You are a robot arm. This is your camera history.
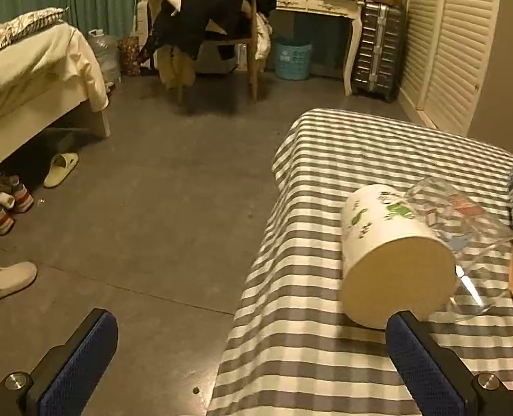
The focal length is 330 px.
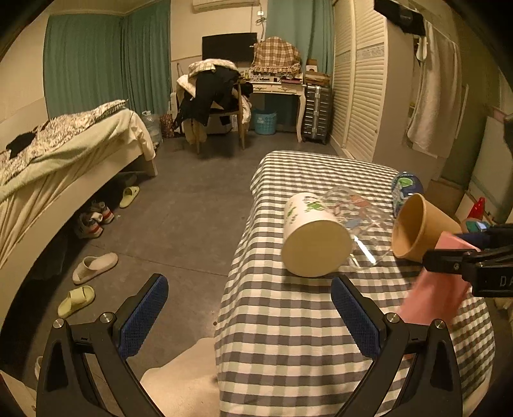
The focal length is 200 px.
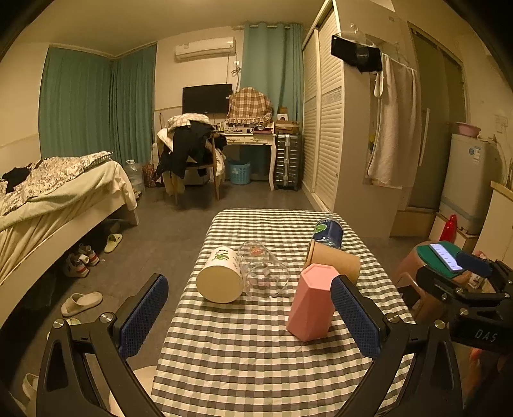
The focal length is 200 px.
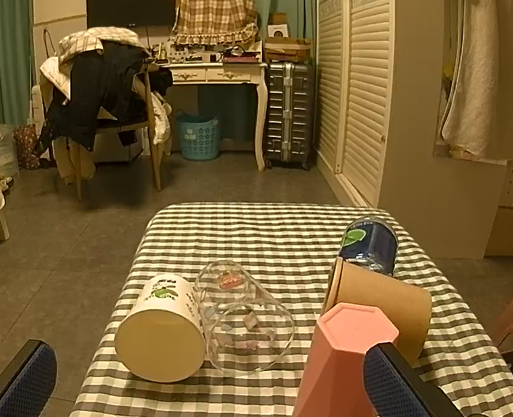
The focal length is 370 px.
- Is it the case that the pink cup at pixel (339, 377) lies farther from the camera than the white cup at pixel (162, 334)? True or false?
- false
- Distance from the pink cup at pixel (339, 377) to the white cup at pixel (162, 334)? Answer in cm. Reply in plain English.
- Close to 13.3 centimetres.
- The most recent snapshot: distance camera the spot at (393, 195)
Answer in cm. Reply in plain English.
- Close to 136.0 centimetres.
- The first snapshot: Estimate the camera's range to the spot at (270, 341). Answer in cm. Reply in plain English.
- I'd say 17.7 centimetres.
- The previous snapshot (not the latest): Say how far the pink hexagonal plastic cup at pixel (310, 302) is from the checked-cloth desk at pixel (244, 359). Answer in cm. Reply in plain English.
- Around 10.9 centimetres, point to point.
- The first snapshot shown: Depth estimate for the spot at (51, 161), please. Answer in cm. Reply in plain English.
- The depth is 122.6 centimetres.
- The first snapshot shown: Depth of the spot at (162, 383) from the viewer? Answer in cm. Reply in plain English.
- Roughly 60.5 centimetres.
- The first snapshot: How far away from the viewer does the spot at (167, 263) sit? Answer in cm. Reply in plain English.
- Close to 87.9 centimetres.
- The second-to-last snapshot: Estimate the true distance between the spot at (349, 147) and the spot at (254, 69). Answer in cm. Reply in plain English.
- Best guess: 199.2 centimetres.
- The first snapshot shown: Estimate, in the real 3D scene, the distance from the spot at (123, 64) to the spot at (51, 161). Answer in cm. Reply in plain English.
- Around 151.5 centimetres.
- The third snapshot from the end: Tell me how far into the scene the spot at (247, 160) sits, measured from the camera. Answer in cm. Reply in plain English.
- Its depth is about 167.9 centimetres.
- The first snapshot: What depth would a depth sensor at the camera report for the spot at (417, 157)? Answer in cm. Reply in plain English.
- The camera is 37.0 centimetres from the spot at (417, 157).
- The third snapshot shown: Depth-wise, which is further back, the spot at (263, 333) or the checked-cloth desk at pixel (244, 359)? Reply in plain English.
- The spot at (263, 333), I'd say.
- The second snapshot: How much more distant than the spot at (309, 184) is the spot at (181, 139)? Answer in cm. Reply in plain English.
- Something like 189.7 centimetres.
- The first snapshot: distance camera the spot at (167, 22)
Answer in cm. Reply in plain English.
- It's about 141.9 centimetres away.
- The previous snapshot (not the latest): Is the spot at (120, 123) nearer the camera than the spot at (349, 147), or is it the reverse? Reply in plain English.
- the spot at (349, 147)
